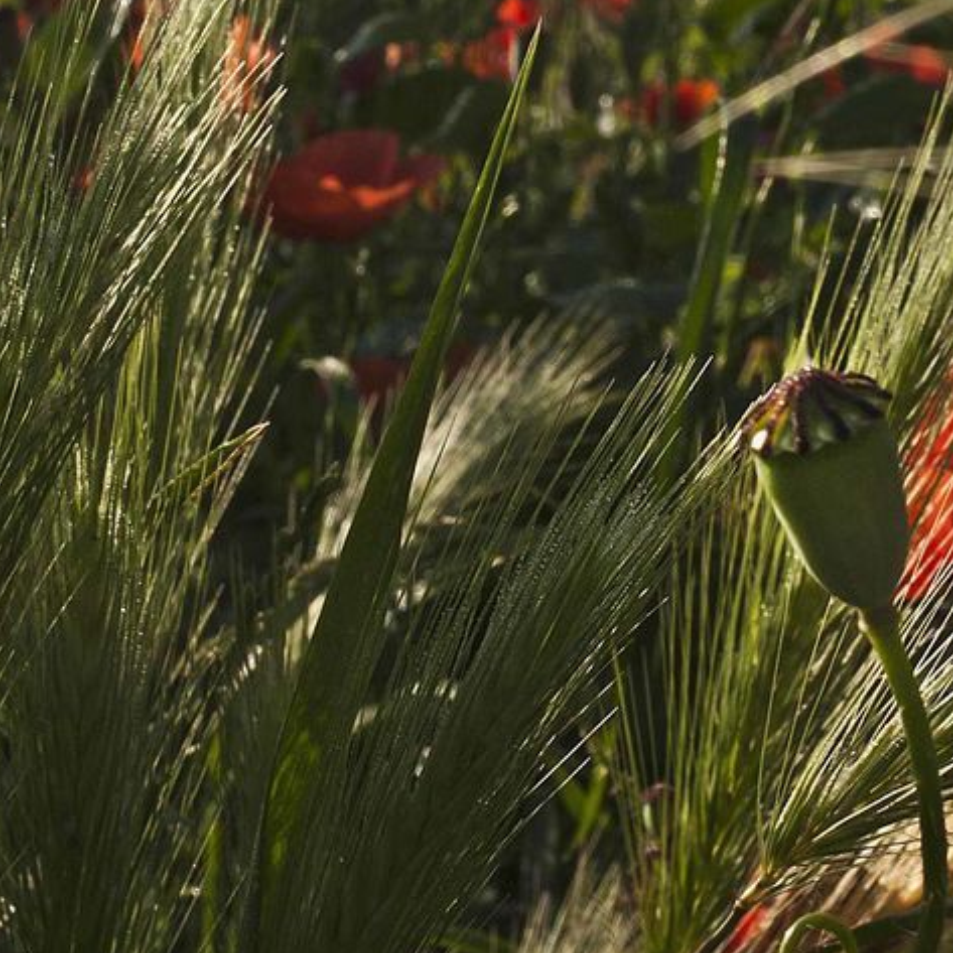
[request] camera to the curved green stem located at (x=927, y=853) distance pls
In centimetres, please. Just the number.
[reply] 28.0
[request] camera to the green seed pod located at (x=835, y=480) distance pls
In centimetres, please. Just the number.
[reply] 27.1
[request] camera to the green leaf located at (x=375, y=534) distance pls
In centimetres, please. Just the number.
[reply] 29.0
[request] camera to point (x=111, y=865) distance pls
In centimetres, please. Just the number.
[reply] 29.9
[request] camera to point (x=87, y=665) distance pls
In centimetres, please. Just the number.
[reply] 30.8
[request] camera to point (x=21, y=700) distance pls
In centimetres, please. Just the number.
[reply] 31.1
